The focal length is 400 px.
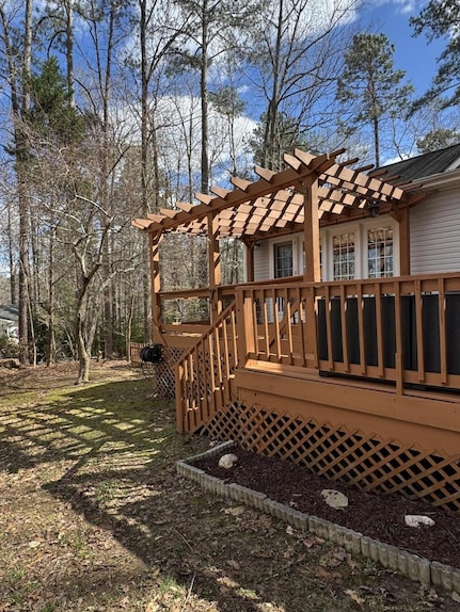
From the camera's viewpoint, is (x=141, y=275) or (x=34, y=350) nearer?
(x=34, y=350)

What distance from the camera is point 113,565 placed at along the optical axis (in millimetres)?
2735

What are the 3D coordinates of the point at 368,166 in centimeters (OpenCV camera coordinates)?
(220, -220, 657)

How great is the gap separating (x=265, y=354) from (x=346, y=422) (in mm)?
1205

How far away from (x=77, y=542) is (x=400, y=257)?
6750mm

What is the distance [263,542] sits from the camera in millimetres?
2911

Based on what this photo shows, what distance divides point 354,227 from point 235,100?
1184cm

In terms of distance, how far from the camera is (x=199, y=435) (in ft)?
17.2

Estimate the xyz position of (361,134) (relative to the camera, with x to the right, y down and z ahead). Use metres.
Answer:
(5.84, -7.63, 18.53)

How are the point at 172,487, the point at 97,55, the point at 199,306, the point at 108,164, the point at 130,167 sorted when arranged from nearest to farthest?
the point at 172,487 < the point at 108,164 < the point at 130,167 < the point at 97,55 < the point at 199,306

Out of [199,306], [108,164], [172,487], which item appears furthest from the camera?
[199,306]

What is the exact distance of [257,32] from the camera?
15.4 metres

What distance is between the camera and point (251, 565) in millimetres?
2661

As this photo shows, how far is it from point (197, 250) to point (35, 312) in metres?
7.34

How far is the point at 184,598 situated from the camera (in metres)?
2.39

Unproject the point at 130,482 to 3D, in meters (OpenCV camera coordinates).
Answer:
(-1.03, 1.83, 4.04)

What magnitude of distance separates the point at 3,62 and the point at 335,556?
15.9 meters

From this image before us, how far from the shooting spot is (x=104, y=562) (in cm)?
278

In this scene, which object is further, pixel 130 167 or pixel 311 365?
pixel 130 167

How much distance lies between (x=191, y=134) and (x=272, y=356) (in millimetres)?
16997

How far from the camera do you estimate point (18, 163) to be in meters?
11.2

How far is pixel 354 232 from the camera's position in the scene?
843 cm

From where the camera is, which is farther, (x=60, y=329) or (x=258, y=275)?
(x=60, y=329)
